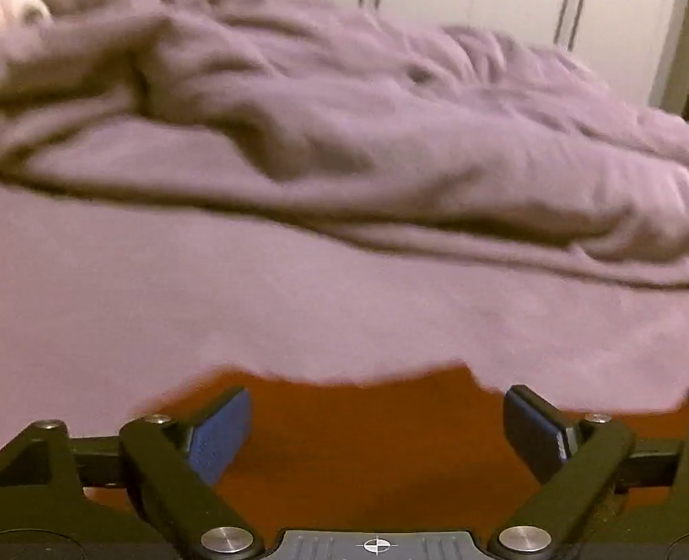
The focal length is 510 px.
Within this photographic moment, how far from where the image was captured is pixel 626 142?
1.769 ft

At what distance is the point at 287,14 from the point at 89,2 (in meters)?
0.33

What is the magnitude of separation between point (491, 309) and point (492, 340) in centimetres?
3.8

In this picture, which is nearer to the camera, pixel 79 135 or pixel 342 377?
pixel 342 377

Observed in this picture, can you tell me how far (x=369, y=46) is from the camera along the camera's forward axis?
64.7 cm

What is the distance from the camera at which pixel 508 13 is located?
5.563 feet

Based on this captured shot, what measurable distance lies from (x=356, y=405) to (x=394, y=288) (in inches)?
5.60

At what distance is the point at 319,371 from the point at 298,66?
425 mm

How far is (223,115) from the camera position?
0.46 m

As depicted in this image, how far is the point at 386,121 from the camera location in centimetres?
45.8

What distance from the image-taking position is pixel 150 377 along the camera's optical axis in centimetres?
26.5

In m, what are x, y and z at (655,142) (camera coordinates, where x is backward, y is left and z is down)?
(-0.538, -0.393, -0.174)

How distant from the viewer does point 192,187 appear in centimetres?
43.9

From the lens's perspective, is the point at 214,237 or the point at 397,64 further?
the point at 397,64

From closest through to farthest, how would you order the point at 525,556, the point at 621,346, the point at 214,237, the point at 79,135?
the point at 525,556
the point at 621,346
the point at 214,237
the point at 79,135

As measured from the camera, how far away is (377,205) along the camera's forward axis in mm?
437

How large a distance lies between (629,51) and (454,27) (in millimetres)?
1329

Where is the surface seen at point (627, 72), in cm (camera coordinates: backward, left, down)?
(-169.2, -113.6, -84.2)

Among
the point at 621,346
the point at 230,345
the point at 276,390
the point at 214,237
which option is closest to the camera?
the point at 276,390

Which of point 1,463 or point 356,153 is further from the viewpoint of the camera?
point 356,153

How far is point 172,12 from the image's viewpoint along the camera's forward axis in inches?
17.66

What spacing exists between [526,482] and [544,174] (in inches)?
12.20

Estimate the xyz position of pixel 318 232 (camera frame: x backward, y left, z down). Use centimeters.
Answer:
(-44.2, 2.3, -4.1)
